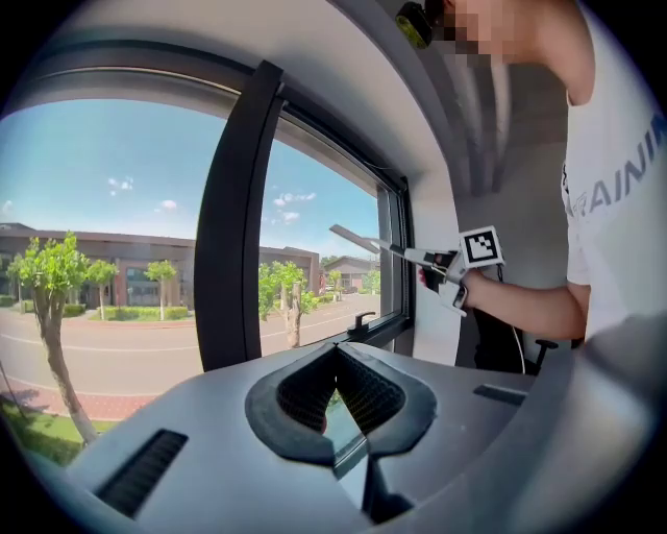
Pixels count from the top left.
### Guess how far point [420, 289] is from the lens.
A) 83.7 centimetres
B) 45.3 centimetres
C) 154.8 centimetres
A

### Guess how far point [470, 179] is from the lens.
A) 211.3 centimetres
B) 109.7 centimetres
B

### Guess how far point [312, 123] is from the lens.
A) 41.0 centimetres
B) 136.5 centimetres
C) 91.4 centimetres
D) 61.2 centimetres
A

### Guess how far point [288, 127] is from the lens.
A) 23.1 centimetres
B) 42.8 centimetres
B

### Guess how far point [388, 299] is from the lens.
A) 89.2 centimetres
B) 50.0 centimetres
A

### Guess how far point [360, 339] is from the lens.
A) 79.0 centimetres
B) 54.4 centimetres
B

